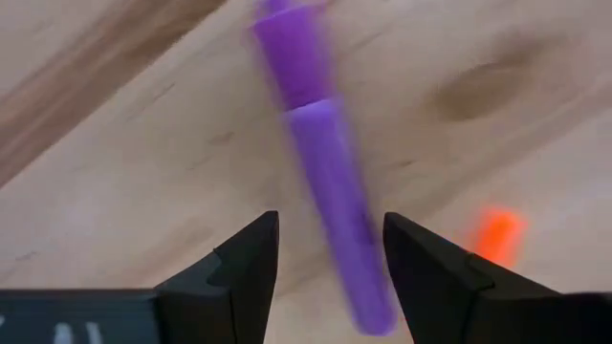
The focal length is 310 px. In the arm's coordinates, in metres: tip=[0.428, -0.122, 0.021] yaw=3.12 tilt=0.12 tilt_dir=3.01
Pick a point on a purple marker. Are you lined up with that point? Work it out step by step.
Purple marker: at (320, 182)
Going straight down, the gripper lands at: (334, 222)
Error right in the picture ≈ -0.004 m
Error up in the picture ≈ 0.015 m
Picture right, in the arm's axes = (cos(yaw), sin(yaw)) = (cos(3.12), sin(3.12)) = (-1.000, 0.022)
Picture up, in the arm's axes = (-sin(yaw), cos(yaw)) = (-0.022, -1.000)
Move = error right × picture right + error up × picture up = -0.004 × (-1.000, 0.022) + 0.015 × (-0.022, -1.000) = (0.004, -0.015) m
New position = tip + move = (0.428, -0.122) + (0.004, -0.015) = (0.432, -0.137) m
Length of the move = √(0.004² + (-0.015)²) = 0.016 m
Lined up (within 0.02 m)? 0.016 < 0.02, so yes
